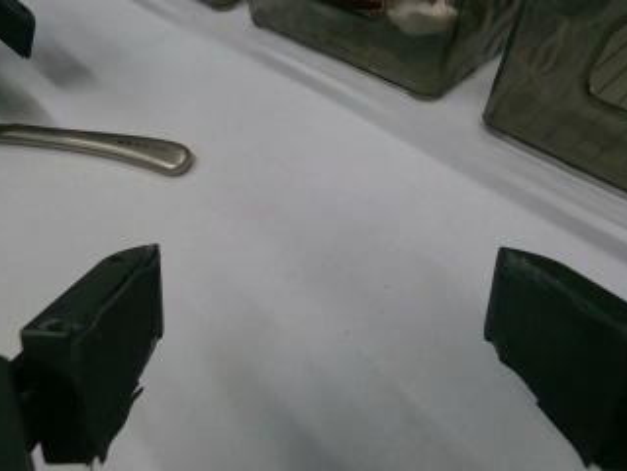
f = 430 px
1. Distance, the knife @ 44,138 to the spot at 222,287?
0.14 m
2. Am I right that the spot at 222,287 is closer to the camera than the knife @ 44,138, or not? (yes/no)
yes
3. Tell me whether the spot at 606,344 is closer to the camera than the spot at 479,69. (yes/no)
yes
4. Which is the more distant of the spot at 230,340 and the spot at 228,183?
the spot at 228,183
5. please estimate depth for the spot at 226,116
0.22 m
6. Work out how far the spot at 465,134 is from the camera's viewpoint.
0.20 m
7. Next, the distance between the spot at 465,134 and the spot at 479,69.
0.06 m
